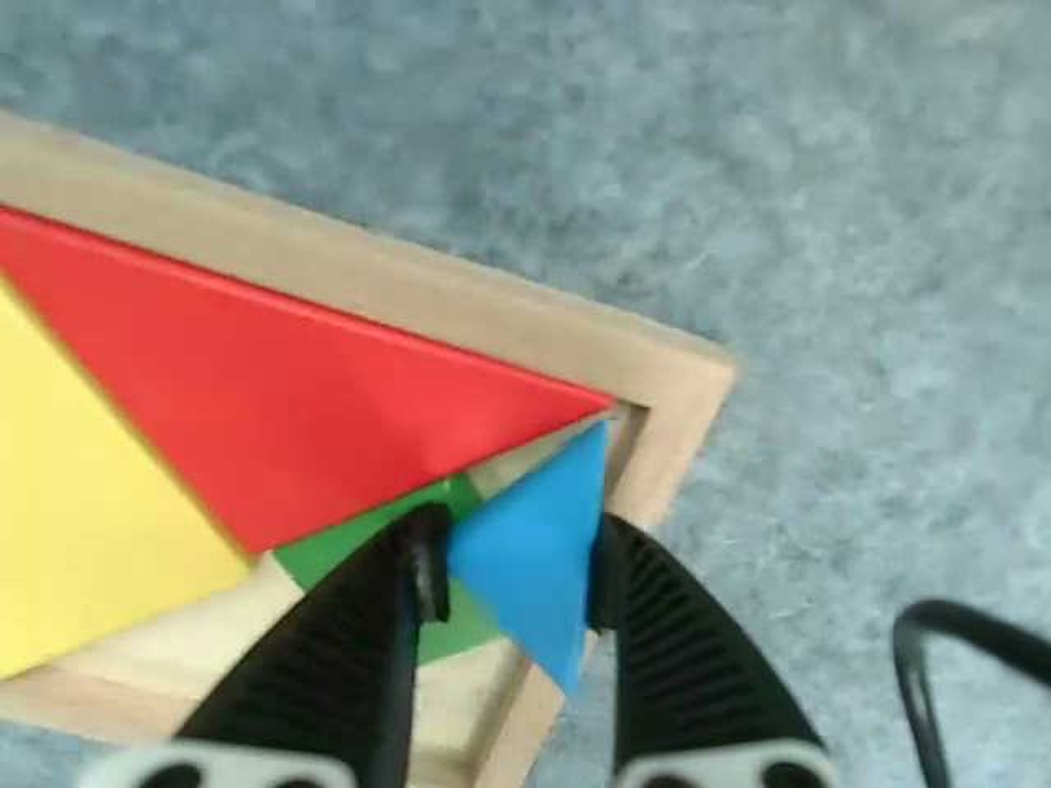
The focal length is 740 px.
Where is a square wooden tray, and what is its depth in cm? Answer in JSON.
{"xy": [486, 705], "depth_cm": 15.3}
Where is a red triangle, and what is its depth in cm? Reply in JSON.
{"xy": [301, 414], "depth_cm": 11.3}
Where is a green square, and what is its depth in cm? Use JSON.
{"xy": [307, 558], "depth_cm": 12.8}
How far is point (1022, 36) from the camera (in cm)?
9.3
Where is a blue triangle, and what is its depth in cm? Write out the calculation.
Pixel: (519, 554)
Edges: (452, 540), (589, 557)
Apparent size = sqrt((589 - 452)^2 + (557 - 540)^2) = 138 px
True size ≈ 2.1 cm
Depth = focal length * true size / apparent size = 740 * 2.1 / 138 = 11.3 cm
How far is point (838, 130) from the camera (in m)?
0.099
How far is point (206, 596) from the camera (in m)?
0.131
